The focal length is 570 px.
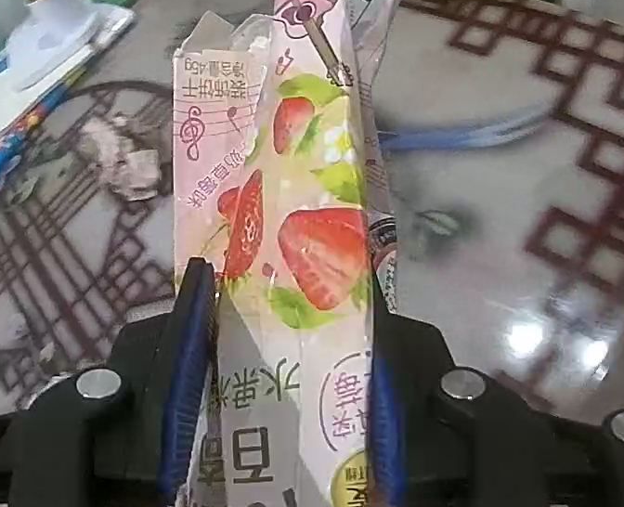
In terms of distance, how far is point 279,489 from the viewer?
0.100 m

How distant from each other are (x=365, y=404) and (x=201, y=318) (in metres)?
0.033

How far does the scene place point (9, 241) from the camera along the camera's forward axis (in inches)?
20.82

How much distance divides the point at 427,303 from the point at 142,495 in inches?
11.59

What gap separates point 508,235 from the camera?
1.151 ft

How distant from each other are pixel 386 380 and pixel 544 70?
0.381 meters

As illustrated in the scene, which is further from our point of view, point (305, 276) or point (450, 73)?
point (450, 73)

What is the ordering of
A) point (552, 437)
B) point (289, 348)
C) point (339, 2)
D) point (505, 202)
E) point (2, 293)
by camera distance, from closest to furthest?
point (552, 437) → point (289, 348) → point (339, 2) → point (505, 202) → point (2, 293)

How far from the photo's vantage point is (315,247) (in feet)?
0.352

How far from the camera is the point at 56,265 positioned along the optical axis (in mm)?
487

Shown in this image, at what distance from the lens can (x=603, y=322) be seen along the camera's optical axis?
301 millimetres

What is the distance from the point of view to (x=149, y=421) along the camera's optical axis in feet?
0.256

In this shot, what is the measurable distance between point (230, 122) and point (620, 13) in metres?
1.533

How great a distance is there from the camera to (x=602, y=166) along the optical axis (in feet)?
1.129

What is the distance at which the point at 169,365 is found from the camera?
88 mm

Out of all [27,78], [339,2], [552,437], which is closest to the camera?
[552,437]

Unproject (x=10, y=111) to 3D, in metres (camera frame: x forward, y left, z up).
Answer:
(0.610, 0.366, 0.160)

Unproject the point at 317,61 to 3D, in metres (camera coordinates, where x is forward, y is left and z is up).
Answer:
(0.126, -0.001, 0.044)

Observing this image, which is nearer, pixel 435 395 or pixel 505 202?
pixel 435 395

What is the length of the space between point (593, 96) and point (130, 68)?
487 millimetres

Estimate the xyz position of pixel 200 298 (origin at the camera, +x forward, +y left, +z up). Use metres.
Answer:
(0.105, 0.020, -0.009)

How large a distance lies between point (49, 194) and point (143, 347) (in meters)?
0.514

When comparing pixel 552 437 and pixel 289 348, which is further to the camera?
pixel 289 348
